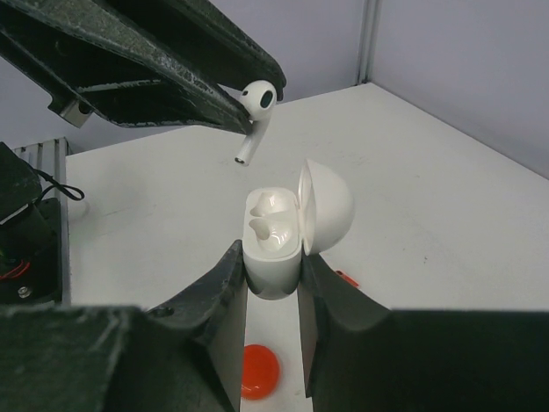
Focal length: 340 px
1. What distance separates the point at (x=228, y=244) from the camera, in centimeters? Roughly is fine. Format: JSON
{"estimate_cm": 46}
2. Please report the distance between the lens and the point at (x=290, y=321). Answer in centimeters. Roughly is fine. Format: JSON
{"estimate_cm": 37}
3. Between the point at (x=448, y=152) and the point at (x=221, y=28), which is further from where the shot was taken? Format: JSON
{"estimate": "point at (x=448, y=152)"}
4. Estimate the true distance between the point at (x=228, y=244) and the point at (x=18, y=75). Answer in centimeters. Roughly is fine. Format: JSON
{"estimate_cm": 50}
5. Give the range difference of the point at (x=90, y=80) relative to the point at (x=450, y=363). Answer in centimeters. Roughly is fine. Format: JSON
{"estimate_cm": 11}
6. What is the distance between the camera and the point at (x=18, y=75), in centimeters? Roughly is fine. Format: JSON
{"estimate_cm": 60}
7. Distance between the point at (x=450, y=363) and the point at (x=90, y=80) please
Answer in centimeters. Roughly is fine. Format: JSON
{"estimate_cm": 16}
